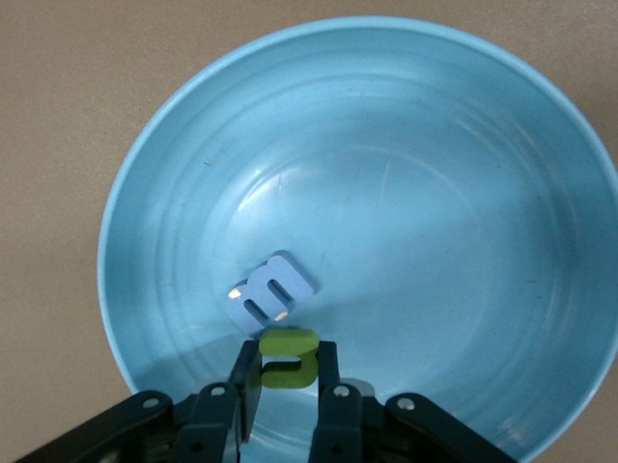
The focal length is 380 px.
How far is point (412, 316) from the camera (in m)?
0.165
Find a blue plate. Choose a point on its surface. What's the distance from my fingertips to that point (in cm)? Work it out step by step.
Where the fingertips would meet: at (288, 377), depth ≈ 16.4 cm
Blue plate: at (432, 180), depth ≈ 15.1 cm
Ahead = object depth − fingertip depth = 15.1 − 16.4 = -1.3 cm
Right of the fingertips ≈ 5.9 cm
Down from the fingertips ≈ -8.4 cm
Straight-line distance = √(ahead² + right² + down²) = √((-1.3)² + 5.9² + (-8.4)²) = 10.3 cm
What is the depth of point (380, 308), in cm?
16.5
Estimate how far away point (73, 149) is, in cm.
15.8
